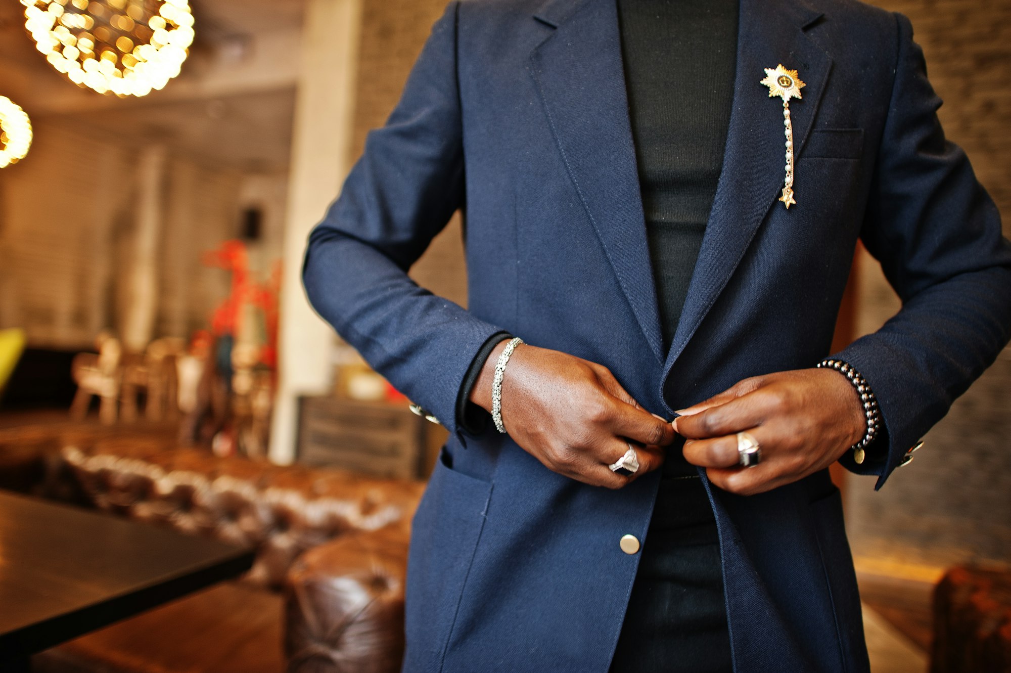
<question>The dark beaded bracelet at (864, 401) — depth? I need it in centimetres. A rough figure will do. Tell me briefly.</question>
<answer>Roughly 56 cm.</answer>
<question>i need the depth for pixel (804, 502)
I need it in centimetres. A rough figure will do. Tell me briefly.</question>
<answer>I'd say 62 cm.</answer>
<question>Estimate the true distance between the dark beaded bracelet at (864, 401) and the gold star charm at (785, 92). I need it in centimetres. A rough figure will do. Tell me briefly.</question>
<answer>About 25 cm apart.</answer>
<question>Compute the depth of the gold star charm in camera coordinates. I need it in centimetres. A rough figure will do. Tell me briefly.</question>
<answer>61 cm or so.</answer>
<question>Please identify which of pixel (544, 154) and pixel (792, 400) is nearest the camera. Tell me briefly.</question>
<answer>Looks like pixel (792, 400).</answer>
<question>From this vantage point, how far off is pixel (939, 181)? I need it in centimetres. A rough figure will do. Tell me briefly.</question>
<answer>Maybe 65 cm.</answer>
